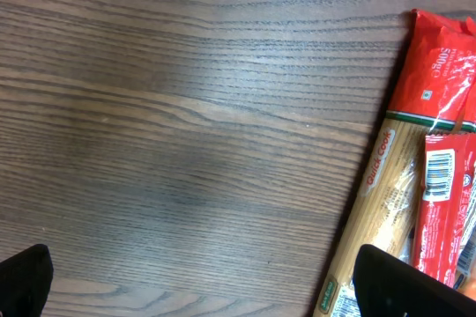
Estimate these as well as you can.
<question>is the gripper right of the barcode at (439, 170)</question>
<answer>No.</answer>
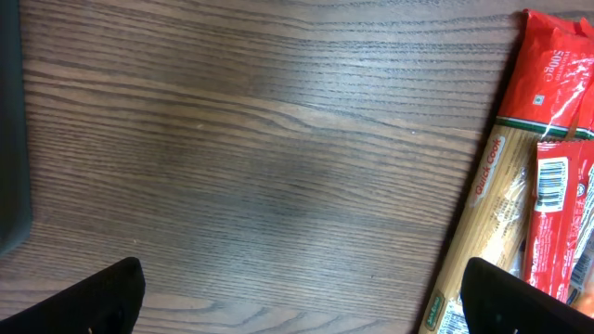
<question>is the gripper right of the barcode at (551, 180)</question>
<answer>No.</answer>
